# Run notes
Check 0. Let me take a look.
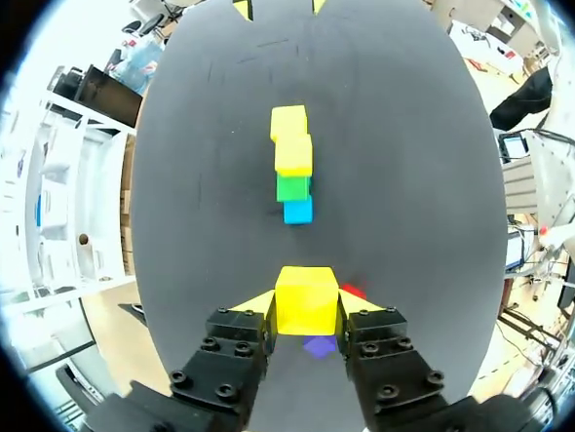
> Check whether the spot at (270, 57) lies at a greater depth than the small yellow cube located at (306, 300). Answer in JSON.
{"value": true}
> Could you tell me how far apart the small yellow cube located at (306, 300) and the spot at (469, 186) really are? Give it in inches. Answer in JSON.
{"value_in": 11.7}
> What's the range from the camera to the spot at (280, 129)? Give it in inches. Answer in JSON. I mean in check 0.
{"value_in": 6.8}
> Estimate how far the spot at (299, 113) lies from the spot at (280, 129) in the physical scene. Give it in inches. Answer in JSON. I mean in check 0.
{"value_in": 0.9}
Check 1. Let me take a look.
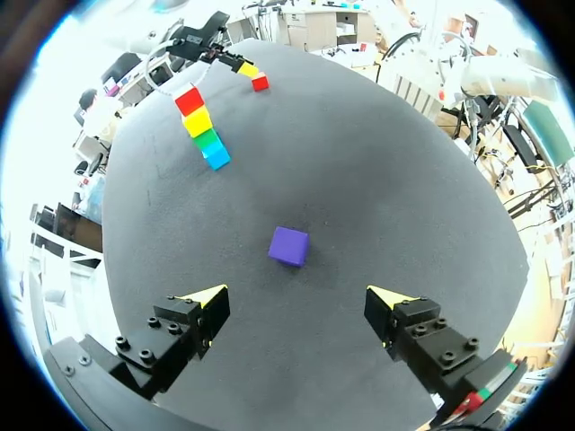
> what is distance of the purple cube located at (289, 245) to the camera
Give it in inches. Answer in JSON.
{"value_in": 6.8}
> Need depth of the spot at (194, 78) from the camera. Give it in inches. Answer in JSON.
{"value_in": 16.5}
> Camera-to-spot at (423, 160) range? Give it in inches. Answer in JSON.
{"value_in": 8.7}
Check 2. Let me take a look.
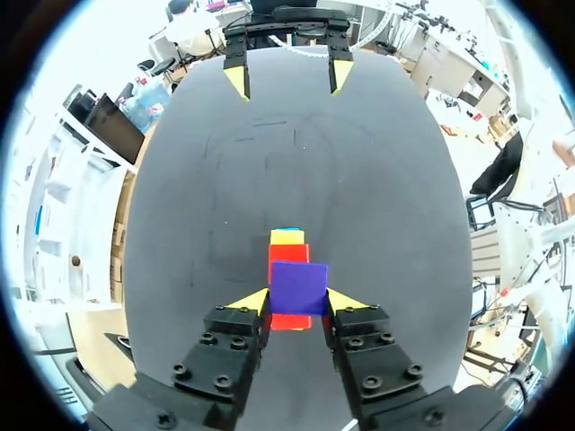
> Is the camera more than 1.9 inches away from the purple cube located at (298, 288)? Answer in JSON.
{"value": true}
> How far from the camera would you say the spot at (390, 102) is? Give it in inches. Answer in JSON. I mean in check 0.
{"value_in": 9.3}
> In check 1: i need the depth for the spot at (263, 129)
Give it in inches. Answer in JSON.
{"value_in": 10.7}
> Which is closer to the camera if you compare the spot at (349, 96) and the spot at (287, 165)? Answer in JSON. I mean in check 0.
{"value": "spot at (287, 165)"}
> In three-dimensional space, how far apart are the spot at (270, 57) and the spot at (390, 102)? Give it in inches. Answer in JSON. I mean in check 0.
{"value_in": 8.3}
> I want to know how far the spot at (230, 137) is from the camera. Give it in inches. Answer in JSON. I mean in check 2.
{"value_in": 12.1}
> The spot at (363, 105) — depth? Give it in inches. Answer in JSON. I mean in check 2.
{"value_in": 12.8}
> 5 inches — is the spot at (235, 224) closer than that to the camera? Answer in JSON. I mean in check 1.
{"value": false}
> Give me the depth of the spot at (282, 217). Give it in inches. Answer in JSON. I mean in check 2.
{"value_in": 10.6}
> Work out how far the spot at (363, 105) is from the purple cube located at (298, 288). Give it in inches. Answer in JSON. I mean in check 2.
{"value_in": 15.1}
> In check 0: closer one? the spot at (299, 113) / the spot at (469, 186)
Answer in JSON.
{"value": "spot at (299, 113)"}
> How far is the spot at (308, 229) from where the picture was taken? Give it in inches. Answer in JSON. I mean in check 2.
{"value_in": 10.4}
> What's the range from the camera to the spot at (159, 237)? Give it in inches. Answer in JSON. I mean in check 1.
{"value_in": 8.9}
